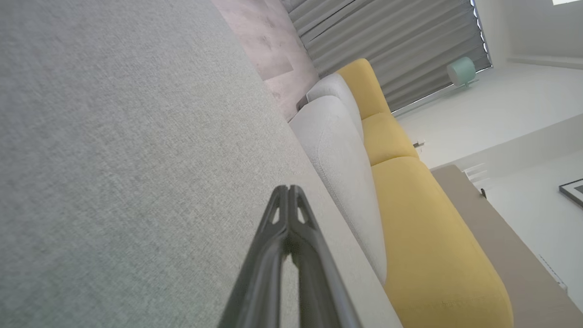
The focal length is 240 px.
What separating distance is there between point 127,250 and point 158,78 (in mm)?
132

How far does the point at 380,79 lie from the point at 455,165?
6.721 ft

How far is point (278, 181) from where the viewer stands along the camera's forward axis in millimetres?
278

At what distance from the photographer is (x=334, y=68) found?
3467mm

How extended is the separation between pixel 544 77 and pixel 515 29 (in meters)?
1.06

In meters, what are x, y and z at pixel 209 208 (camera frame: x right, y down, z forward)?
(-0.061, 0.033, 0.174)

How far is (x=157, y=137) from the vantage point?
16.1 cm

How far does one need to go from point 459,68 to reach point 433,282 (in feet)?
9.29

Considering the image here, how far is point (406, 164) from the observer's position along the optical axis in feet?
5.01

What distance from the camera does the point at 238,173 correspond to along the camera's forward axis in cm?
21.9

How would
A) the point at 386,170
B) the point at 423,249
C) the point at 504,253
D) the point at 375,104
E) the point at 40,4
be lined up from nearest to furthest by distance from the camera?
the point at 40,4, the point at 423,249, the point at 504,253, the point at 386,170, the point at 375,104

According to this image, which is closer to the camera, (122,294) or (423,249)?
(122,294)

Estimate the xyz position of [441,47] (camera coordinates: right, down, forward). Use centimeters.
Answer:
(196.6, -152.3, 314.2)

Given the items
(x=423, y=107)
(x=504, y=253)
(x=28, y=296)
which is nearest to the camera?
(x=28, y=296)

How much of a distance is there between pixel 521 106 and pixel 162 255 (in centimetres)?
276.4

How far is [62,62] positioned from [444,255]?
3.454 ft

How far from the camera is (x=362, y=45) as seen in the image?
3.29 metres

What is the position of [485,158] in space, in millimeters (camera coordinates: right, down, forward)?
(1443, -38, 1752)

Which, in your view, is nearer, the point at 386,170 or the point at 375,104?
the point at 386,170

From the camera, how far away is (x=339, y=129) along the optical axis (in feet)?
3.23

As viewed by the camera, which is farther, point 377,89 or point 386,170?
point 377,89

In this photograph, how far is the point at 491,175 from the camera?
1.79 m

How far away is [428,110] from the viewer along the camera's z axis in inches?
115.83
